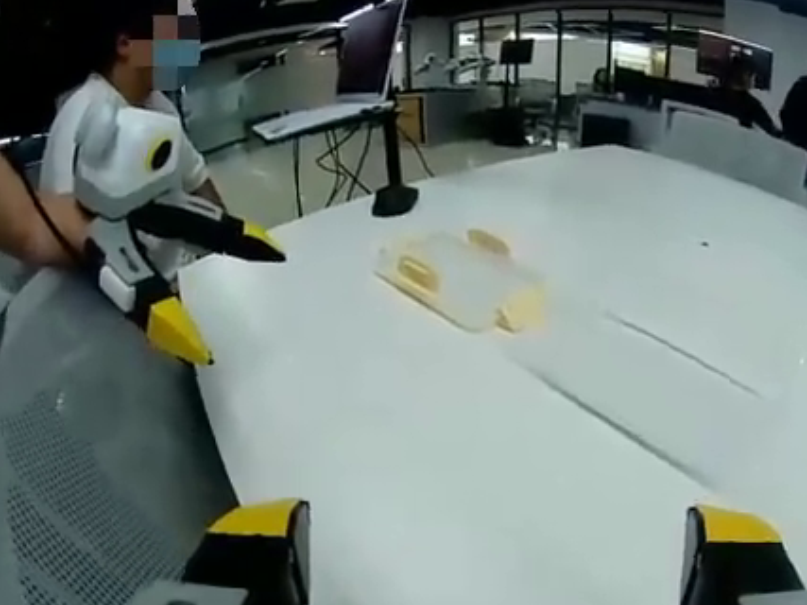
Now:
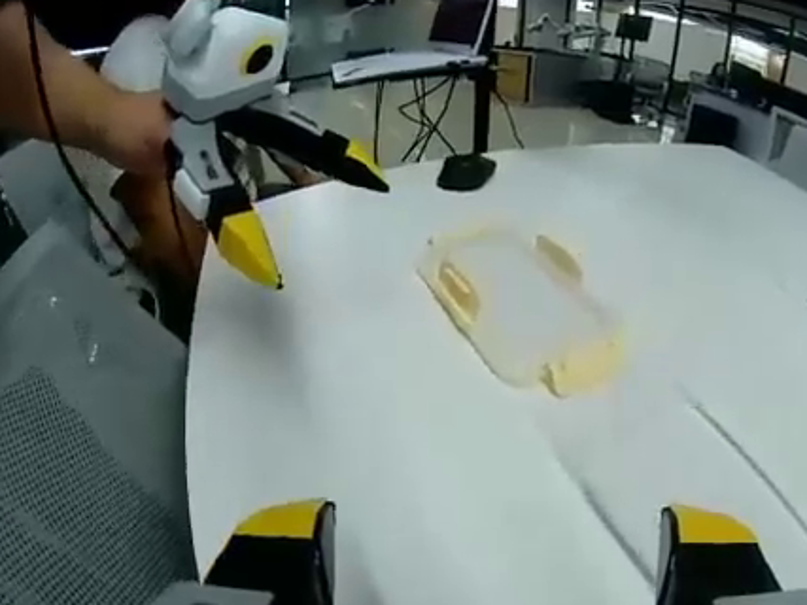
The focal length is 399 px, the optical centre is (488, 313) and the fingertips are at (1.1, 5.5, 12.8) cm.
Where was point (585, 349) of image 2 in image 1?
[524, 300]
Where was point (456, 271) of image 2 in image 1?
[414, 260]
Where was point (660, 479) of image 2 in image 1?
[610, 371]
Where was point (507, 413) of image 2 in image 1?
[473, 350]
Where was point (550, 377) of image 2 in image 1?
[505, 320]
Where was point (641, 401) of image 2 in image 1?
[578, 325]
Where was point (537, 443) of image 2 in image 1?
[504, 363]
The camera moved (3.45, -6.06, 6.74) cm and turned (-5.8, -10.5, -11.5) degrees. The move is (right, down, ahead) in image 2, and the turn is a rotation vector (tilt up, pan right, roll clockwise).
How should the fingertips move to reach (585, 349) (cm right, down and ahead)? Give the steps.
Same point in image 1: (524, 300)
Lens distortion: small
Corrected for the turn = (524, 300) rotated by (5.8, 10.5, 11.5) degrees = (606, 274)
Parallax in y = 274 - 349 = -75 px
Pixels from centre = 274 - 313 = -39 px
Depth = (focal length * move down - pixels from centre * move ahead) / parallax = (399 * (-6.06) - (-39) * 6.74) / (-75) = (-2417.94 - (-262.86)) / (-75) = -2155.08 / (-75) = 28.7 cm
Right of the camera: about 7.2 cm
Down from the camera: about 2.6 cm
Offset = (right, down, depth) - fingertips = (7.2, 2.6, 28.7) - (1.1, 5.5, 12.8) = (6.1, -2.9, 15.9) cm
Between the fingers? no
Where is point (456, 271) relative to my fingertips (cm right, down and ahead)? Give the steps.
Same point in image 1: (414, 260)
Lens distortion: small
Corrected for the turn = (414, 260) rotated by (5.8, 10.5, 11.5) degrees = (503, 213)
Parallax in y = 213 - 271 = -58 px
Pixels from centre = 213 - 313 = -100 px
Depth = (focal length * move down - pixels from centre * move ahead) / parallax = (399 * (-6.06) - (-100) * 6.74) / (-58) = (-2417.94 - (-674)) / (-58) = -1743.94 / (-58) = 30.1 cm
Right of the camera = (x - centre x) * depth / focal length = (456 - 488) * 30.1 / 399 = -2.4 cm
Down from the camera = (y - centre y) * depth / focal length = (271 - 313) * 30.1 / 399 = -3.2 cm
Offset = (right, down, depth) - fingertips = (-2.4, -3.2, 30.1) - (1.1, 5.5, 12.8) = (-3.5, -8.7, 17.3) cm
Between the fingers? no
